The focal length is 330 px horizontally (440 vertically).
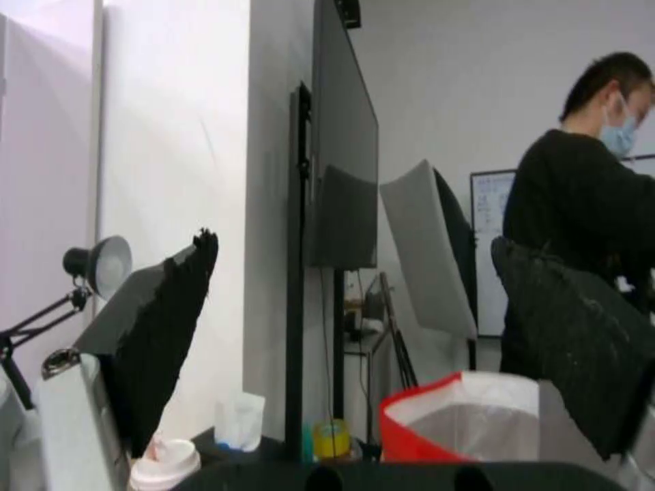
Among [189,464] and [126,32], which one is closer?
[189,464]

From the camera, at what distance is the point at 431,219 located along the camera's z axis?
1.66 m

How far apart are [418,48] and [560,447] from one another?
2868 mm

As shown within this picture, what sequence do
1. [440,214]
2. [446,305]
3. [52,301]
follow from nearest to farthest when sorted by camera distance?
[52,301] < [440,214] < [446,305]

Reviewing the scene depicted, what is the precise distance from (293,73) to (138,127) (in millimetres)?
521

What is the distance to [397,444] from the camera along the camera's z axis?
30.1cm

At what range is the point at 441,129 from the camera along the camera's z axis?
2715 mm

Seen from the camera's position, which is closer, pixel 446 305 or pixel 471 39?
pixel 446 305

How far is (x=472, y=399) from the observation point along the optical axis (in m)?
0.43

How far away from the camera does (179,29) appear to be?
39.39 inches

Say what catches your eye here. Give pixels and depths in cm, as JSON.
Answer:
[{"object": "white takeout bag", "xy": [471, 415], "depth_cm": 43.2}]

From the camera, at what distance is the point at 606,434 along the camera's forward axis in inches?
3.15

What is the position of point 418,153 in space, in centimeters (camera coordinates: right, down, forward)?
(75.1, -57.9, 277.1)

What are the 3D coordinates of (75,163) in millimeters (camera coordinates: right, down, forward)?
(-819, -199, 1063)

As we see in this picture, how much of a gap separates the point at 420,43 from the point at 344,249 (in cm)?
230.9

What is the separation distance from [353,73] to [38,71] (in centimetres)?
108.1

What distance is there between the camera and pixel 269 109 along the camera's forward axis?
1.02 meters

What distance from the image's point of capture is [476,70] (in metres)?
2.65
